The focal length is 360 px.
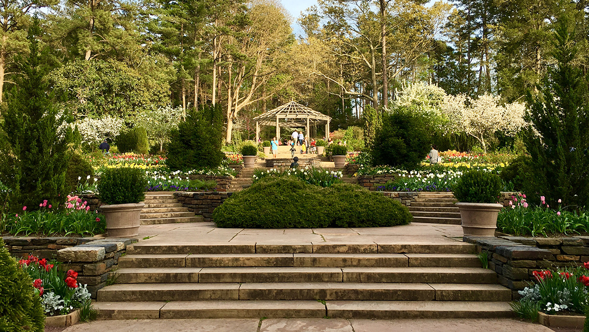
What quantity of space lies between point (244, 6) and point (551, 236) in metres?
26.6

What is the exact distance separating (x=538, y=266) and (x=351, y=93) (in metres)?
23.8

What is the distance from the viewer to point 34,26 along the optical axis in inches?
248

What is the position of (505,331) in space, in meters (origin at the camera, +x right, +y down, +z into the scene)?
(2.01, 1.57, 3.38)

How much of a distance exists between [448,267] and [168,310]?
3.41 metres

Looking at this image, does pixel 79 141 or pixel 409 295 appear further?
pixel 79 141

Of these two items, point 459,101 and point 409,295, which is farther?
point 459,101

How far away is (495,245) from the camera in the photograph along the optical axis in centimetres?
442

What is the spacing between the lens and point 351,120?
125ft

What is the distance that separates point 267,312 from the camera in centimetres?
381

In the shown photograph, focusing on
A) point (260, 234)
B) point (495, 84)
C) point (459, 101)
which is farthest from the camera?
point (495, 84)

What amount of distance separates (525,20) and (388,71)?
10877mm

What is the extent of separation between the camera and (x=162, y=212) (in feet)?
28.8

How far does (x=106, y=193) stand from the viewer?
5.29m

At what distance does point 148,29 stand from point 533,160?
2796 cm

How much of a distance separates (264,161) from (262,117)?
379 inches

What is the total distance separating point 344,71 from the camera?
32094 millimetres

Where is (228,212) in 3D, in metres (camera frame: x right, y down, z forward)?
(-1.29, 0.91, 6.99)

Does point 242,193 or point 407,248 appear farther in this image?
point 242,193

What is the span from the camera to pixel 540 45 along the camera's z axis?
79.3 feet

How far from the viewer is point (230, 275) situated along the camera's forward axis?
4367 millimetres

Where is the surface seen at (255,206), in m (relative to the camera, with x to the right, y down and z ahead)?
(-0.75, 0.79, 6.89)

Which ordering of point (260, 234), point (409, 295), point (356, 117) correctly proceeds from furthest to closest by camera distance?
1. point (356, 117)
2. point (260, 234)
3. point (409, 295)
